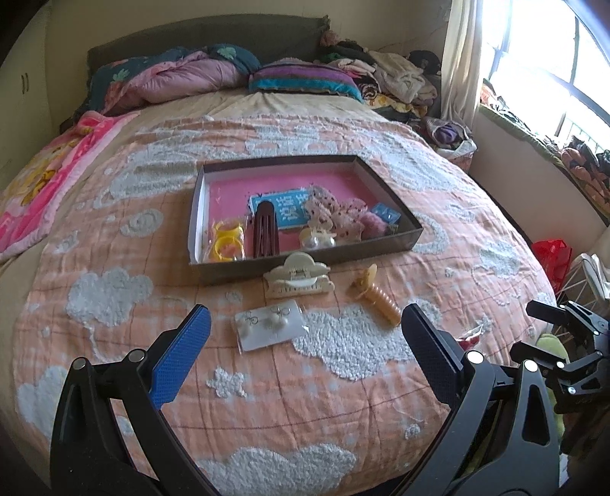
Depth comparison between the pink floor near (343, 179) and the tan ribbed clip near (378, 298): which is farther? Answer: the pink floor
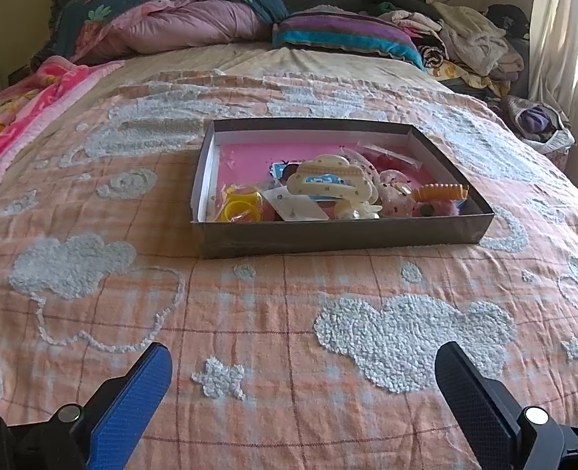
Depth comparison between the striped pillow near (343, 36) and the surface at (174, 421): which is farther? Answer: the striped pillow near (343, 36)
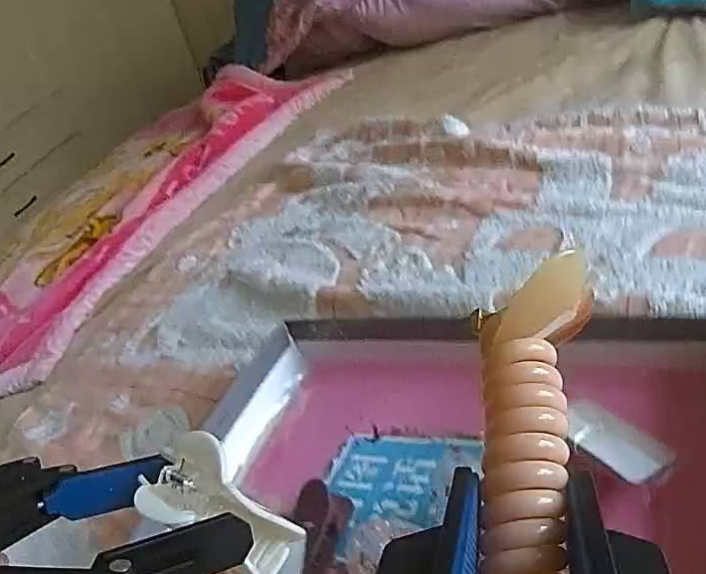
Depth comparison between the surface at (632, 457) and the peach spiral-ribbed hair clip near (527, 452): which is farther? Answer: the surface at (632, 457)
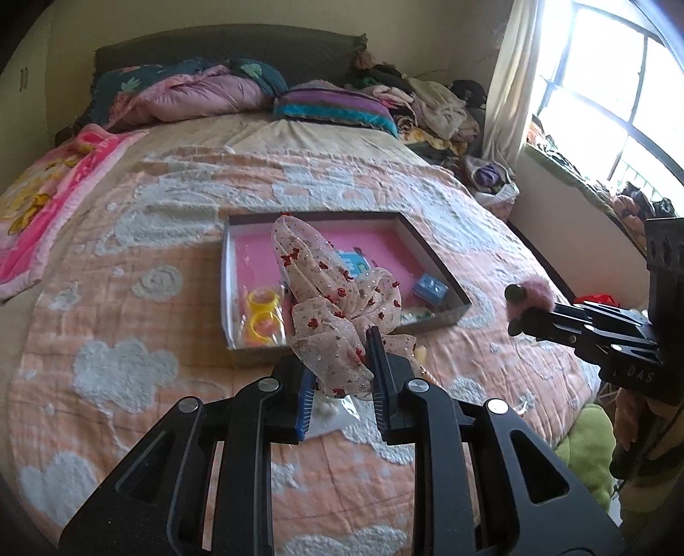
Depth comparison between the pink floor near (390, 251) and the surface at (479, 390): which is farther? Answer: the pink floor near (390, 251)
